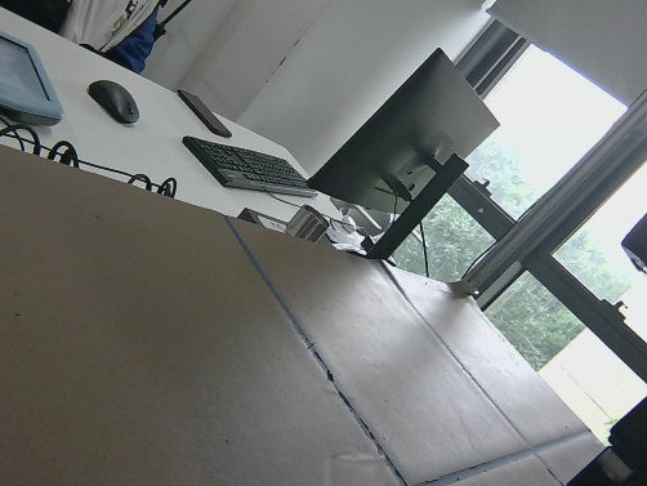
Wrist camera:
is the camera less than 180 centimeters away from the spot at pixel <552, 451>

yes

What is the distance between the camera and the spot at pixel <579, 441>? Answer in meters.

around 1.09 meters

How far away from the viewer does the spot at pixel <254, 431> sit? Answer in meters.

around 0.48 meters

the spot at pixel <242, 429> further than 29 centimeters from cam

yes

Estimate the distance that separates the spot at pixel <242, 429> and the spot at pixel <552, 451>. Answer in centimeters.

around 66 centimeters

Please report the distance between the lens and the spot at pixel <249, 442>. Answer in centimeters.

around 46 centimeters

